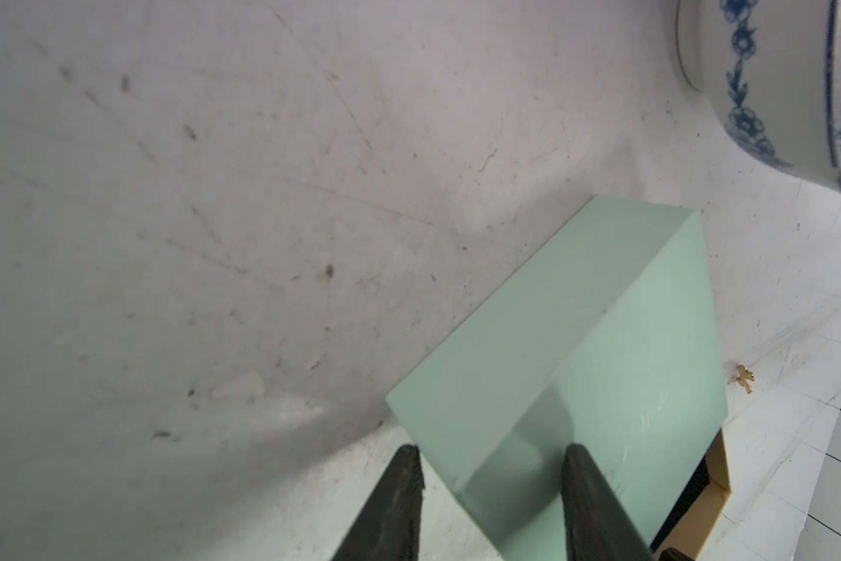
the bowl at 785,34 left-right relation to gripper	right
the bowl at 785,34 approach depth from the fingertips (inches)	1.8
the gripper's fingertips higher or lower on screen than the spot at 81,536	higher
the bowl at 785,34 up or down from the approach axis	up
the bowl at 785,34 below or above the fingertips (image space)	above
